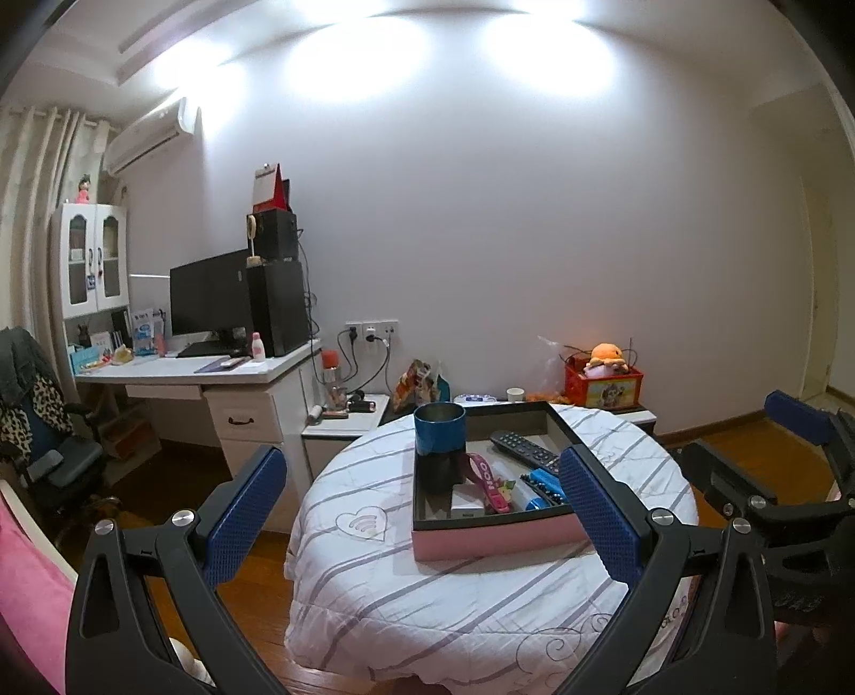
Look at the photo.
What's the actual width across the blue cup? 5.9 centimeters.
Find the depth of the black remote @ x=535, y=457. 43.6 centimeters.
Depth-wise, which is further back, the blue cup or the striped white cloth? The blue cup.
